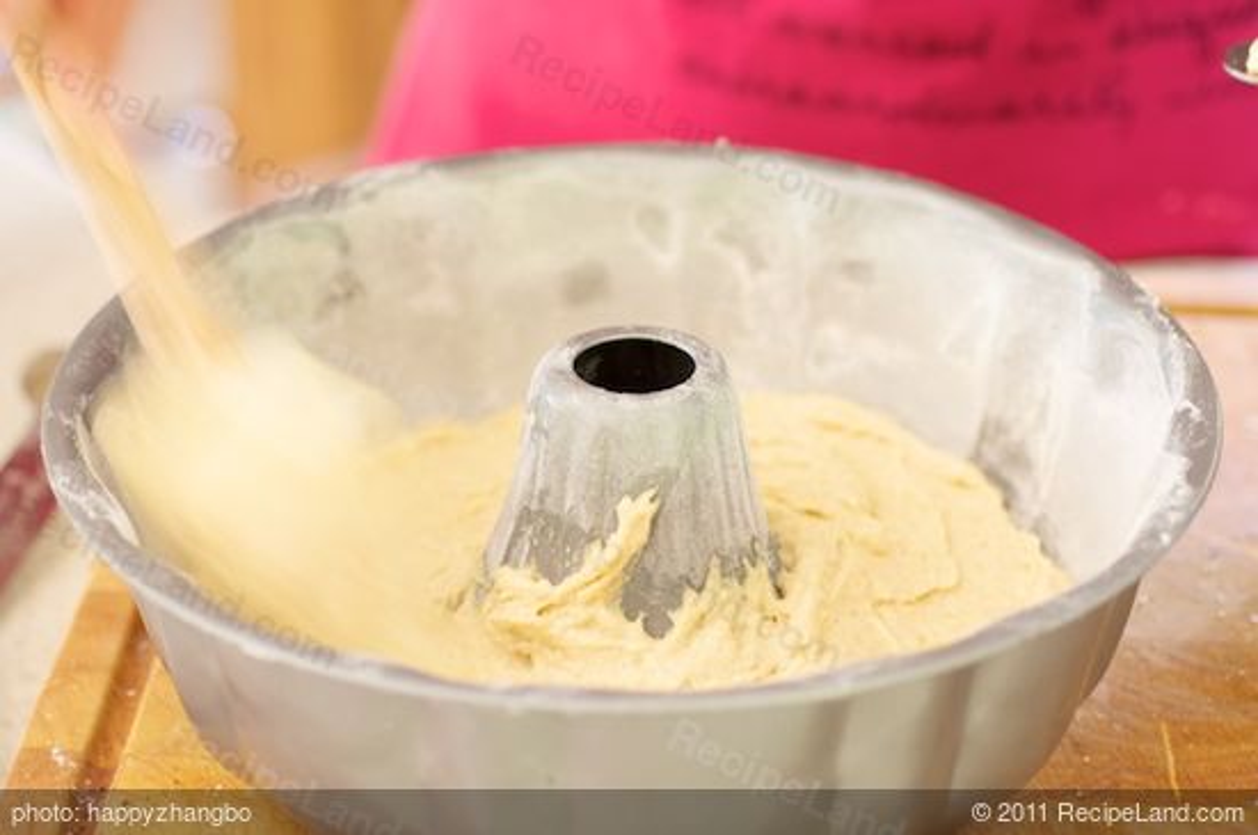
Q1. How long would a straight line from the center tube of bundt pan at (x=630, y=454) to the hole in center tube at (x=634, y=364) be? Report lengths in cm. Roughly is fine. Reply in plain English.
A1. The distance separating the center tube of bundt pan at (x=630, y=454) and the hole in center tube at (x=634, y=364) is roughly 3 cm.

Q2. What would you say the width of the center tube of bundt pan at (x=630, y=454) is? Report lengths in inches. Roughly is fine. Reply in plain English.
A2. From the image, the width of the center tube of bundt pan at (x=630, y=454) is estimated at 2 in.

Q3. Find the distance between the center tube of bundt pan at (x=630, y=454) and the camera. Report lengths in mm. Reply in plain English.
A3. Looking through the camera, the center tube of bundt pan at (x=630, y=454) is about 473 mm away.

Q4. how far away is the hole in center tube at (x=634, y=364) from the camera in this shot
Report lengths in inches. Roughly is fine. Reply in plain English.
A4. Looking through the camera, the hole in center tube at (x=634, y=364) is about 20 in away.

